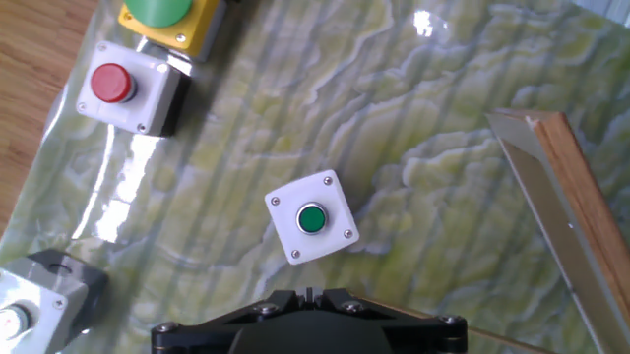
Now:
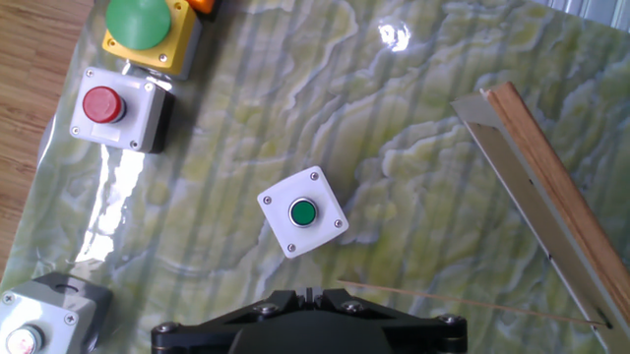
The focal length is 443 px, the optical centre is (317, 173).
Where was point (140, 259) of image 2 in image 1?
[139, 244]
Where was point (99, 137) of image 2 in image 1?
[106, 116]
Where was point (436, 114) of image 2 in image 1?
[468, 124]
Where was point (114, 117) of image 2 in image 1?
[123, 97]
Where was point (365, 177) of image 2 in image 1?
[383, 184]
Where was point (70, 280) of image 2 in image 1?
[65, 260]
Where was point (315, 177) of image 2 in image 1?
[329, 182]
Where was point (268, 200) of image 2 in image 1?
[276, 201]
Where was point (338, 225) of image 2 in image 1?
[347, 235]
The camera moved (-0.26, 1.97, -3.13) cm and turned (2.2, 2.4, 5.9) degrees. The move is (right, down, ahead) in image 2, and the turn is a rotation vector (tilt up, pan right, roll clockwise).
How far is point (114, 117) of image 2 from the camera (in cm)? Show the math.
In image 1: (123, 97)
Lens distortion: small
Without the rotation = (123, 97) rotated by (-2.2, -2.4, -5.9) degrees = (95, 135)
Parallax in x = 95 - 114 = -19 px
Pixels from centre = 95 - 317 = -222 px
Depth = (focal length * move right - pixels from centre * move ahead) / parallax = (443 * (-0.26) - (-222) * (-3.13)) / (-19) = (-115.18 - 694.86) / (-19) = -810.04 / (-19) = 42.6 cm
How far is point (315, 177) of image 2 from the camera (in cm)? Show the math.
In image 1: (329, 182)
Lens distortion: small
Without the rotation = (329, 182) rotated by (-2.2, -2.4, -5.9) degrees = (312, 199)
Parallax in y = 199 - 177 = 22 px
Pixels from centre = 199 - 173 = 26 px
Depth = (focal length * move down - pixels from centre * move ahead) / parallax = (443 * 1.97 - 26 * (-3.13)) / 22 = (872.71 - (-81.38)) / 22 = 954.09 / 22 = 43.4 cm
